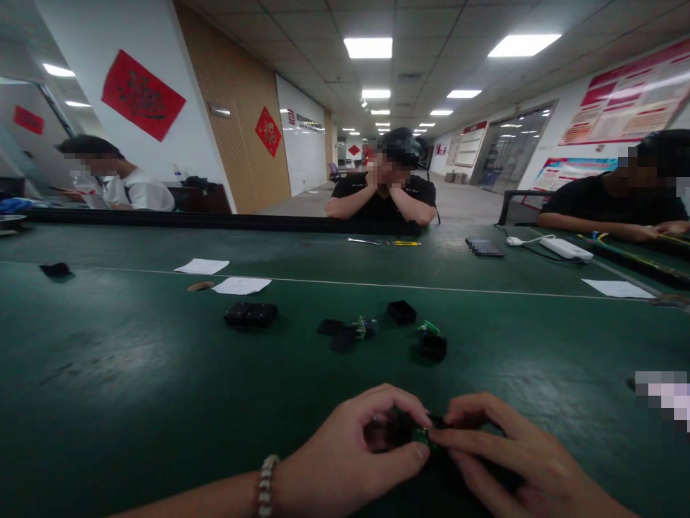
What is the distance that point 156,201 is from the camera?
1.433 meters

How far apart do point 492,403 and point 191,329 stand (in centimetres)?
44.0

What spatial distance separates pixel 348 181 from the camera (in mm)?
1028

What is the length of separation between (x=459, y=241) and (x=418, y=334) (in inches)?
21.64

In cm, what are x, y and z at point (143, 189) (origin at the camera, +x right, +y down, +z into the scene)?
(-114.2, -52.5, 136.6)

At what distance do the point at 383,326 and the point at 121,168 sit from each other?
6.134 feet

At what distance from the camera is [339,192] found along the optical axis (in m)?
1.052

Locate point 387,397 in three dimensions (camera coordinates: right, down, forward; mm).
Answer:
(40, 173, 221)

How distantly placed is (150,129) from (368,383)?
3414 mm

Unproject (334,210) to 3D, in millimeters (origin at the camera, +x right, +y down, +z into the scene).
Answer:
(-39, -263, 942)

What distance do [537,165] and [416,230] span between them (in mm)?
4885

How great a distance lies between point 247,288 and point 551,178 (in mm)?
5000

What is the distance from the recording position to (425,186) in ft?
3.331

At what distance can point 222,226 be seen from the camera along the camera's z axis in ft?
2.844

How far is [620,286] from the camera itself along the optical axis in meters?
0.509

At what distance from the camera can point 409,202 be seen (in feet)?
3.014

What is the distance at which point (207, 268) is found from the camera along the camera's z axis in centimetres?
60.9

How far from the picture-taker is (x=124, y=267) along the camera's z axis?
0.620m
